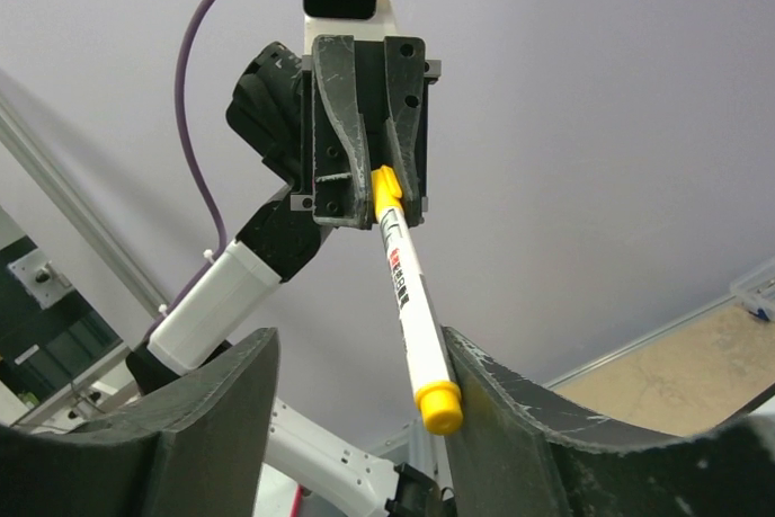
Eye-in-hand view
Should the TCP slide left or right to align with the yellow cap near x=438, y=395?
right
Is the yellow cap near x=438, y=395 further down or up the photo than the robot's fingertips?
down
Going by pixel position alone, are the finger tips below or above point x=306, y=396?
above
